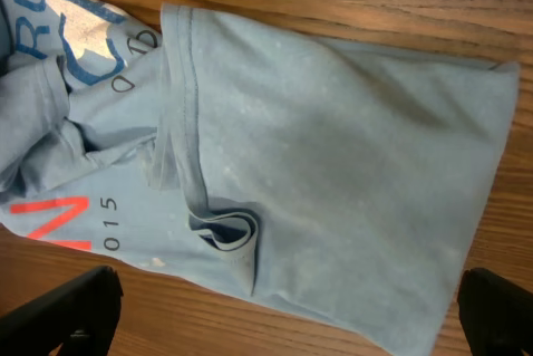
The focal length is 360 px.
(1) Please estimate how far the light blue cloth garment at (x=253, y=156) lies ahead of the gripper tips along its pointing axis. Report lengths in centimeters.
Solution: Roughly 13.2 centimeters ahead of the tips.
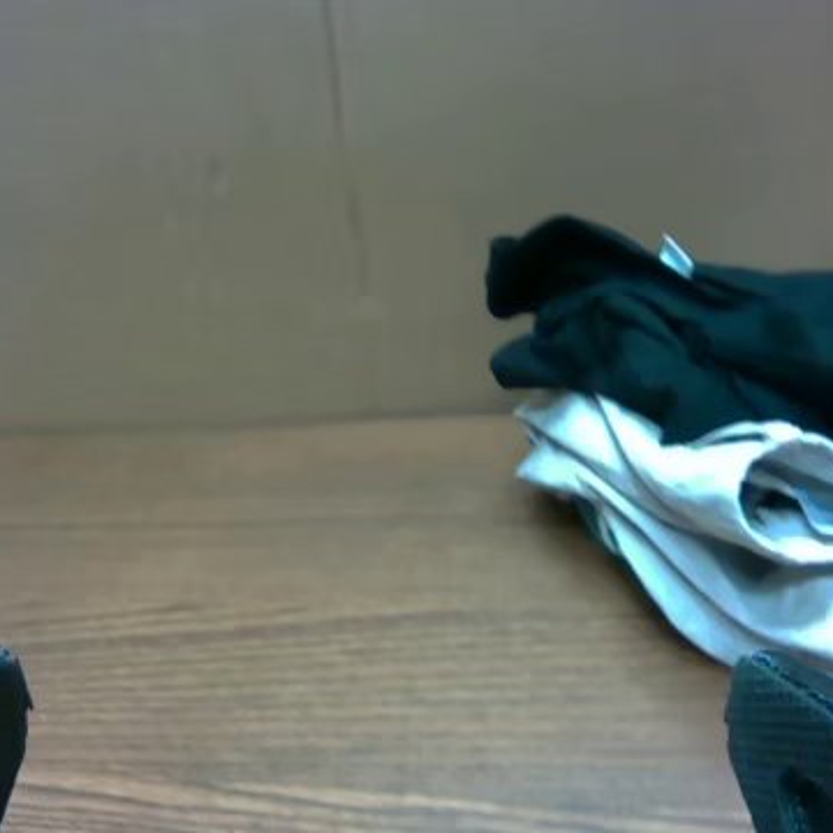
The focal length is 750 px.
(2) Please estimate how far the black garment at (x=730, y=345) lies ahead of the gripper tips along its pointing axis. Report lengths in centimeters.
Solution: Roughly 25.2 centimeters ahead of the tips.
